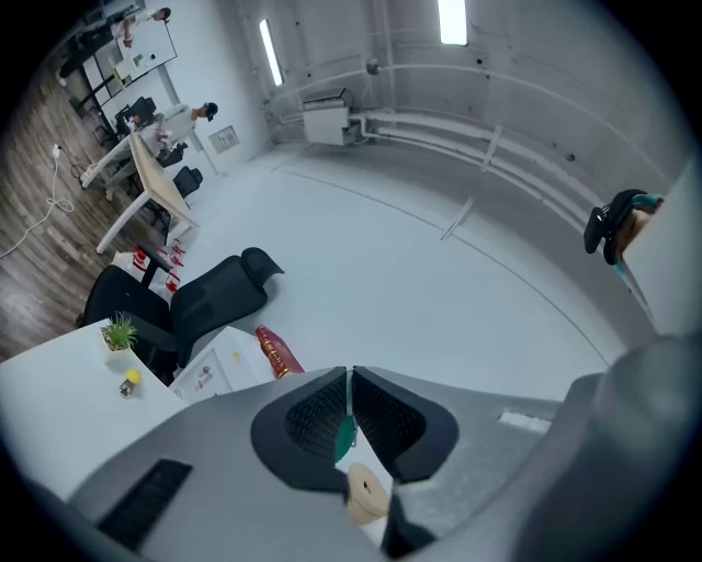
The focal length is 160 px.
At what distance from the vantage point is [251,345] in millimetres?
603

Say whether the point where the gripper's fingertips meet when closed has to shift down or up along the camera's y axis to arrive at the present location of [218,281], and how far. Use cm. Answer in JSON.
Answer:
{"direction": "up", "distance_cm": 5.8}

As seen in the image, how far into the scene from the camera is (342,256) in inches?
42.81

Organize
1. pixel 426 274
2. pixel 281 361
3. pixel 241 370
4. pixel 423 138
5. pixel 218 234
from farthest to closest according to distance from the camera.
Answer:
pixel 218 234, pixel 423 138, pixel 426 274, pixel 281 361, pixel 241 370

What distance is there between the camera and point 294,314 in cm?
90.1

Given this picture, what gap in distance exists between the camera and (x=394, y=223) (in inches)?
47.40

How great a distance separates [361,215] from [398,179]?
784 mm

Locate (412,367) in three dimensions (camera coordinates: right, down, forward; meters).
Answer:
(0.293, 0.389, 0.684)

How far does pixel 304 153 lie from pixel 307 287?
3.04 meters

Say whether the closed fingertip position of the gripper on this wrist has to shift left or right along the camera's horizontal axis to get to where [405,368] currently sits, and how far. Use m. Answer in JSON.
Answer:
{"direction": "right", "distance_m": 0.249}

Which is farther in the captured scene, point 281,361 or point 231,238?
point 231,238

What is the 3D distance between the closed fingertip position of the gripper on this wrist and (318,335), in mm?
761

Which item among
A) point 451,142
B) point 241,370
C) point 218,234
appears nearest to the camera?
point 241,370

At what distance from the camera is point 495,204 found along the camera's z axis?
1261 millimetres

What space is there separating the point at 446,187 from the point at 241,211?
2319 millimetres

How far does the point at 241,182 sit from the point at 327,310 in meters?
2.91

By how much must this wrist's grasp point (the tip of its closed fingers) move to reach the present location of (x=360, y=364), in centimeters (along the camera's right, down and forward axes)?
(4.4, 32.8, 60.6)

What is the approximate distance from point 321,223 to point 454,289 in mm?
1079

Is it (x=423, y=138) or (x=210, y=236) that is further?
(x=210, y=236)

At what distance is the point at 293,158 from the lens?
8.318ft

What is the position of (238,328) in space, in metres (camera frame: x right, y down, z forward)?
(-0.671, 0.283, 0.883)

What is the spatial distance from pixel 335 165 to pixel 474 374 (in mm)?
2637

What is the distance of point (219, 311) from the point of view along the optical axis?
70.9cm

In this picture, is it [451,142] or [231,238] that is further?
[231,238]

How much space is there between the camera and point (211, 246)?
4.637 ft

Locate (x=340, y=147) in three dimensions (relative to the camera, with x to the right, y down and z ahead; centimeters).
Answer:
(-14.7, -238.1, 245.8)

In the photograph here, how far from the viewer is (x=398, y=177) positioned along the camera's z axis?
1.63 metres
